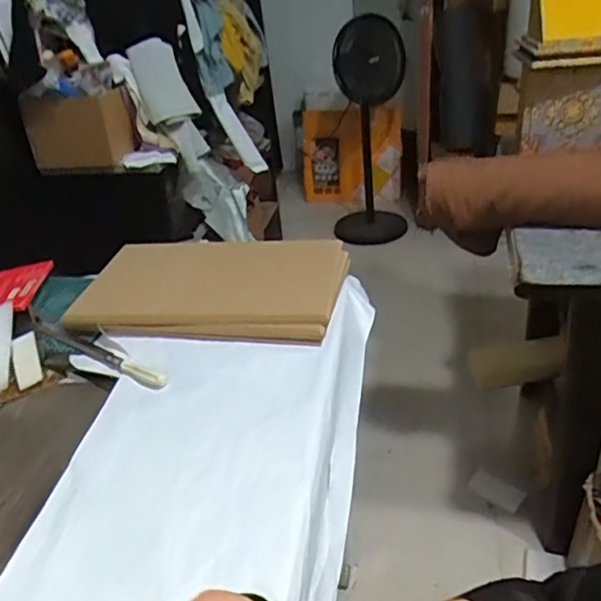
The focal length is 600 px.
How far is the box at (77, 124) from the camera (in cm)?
137.8
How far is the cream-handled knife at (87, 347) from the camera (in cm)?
85.9
